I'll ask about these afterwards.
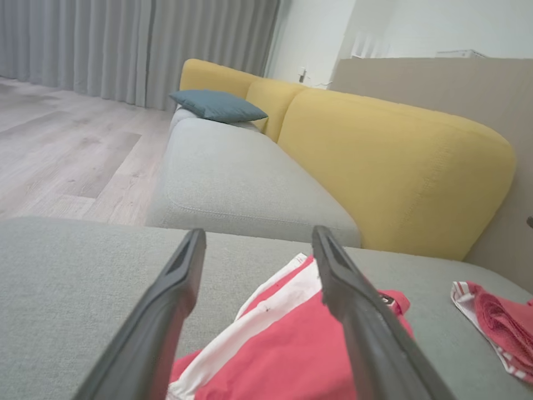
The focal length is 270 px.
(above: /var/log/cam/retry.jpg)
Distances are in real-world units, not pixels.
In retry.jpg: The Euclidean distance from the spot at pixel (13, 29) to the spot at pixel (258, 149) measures 3.59 m.
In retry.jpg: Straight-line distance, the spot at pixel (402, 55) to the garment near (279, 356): 1.91 m.
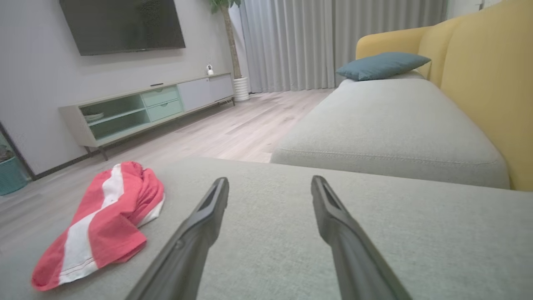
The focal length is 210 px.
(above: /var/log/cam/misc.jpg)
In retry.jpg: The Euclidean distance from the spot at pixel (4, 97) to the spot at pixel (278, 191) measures 2.84 m.
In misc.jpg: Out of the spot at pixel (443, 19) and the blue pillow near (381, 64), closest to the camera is the blue pillow near (381, 64).
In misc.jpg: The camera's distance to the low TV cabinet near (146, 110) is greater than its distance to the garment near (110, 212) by 1.79 m.
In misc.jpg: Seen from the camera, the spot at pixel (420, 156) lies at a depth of 0.44 m.
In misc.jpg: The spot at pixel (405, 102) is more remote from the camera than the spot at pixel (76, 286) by 0.49 m.
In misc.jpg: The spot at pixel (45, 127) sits 1.62 m from the camera.
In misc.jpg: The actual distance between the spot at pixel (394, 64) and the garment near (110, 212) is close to 1.67 m.
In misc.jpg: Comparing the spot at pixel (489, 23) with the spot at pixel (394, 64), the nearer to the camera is the spot at pixel (489, 23).
